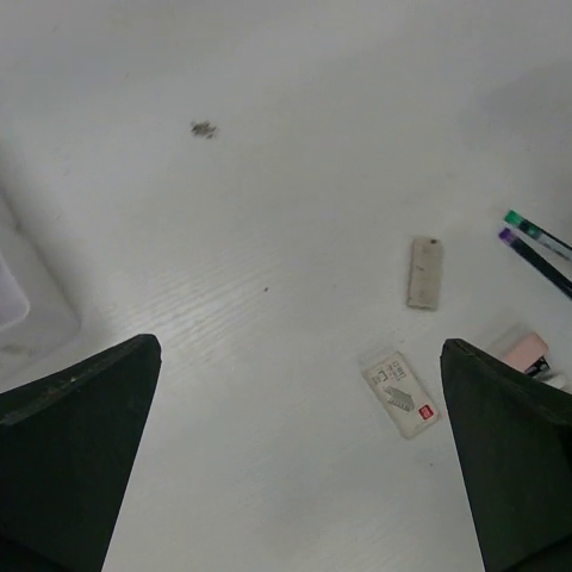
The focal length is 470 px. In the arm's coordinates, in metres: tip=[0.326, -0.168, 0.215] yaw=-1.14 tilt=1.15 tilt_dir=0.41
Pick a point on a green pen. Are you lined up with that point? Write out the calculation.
Green pen: at (514, 219)
Where the gripper would land if lowered vertically: (297, 388)
Error right in the picture ≈ 0.169 m
Error up in the picture ≈ 0.130 m
Picture right, in the arm's axes = (cos(yaw), sin(yaw)) = (cos(-1.14), sin(-1.14)) = (0.418, -0.909)
Picture up, in the arm's axes = (-sin(yaw), cos(yaw)) = (0.909, 0.418)
Move = error right * picture right + error up * picture up = 0.169 * (0.418, -0.909) + 0.130 * (0.909, 0.418) = (0.189, -0.099) m
Goal = tip + move = (0.326, -0.168) + (0.189, -0.099) = (0.515, -0.267) m
Distance to move = sqrt(0.189^2 + (-0.099)^2) = 0.213 m
Lined up (within 0.02 m)? 0.213 >= 0.02, so no
